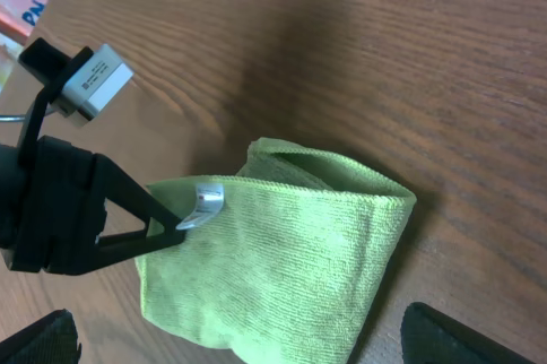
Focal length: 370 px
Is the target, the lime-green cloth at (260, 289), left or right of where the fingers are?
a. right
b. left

a

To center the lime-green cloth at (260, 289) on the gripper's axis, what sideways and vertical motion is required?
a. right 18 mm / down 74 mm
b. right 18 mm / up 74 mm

a

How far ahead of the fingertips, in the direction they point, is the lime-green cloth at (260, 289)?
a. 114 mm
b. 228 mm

a

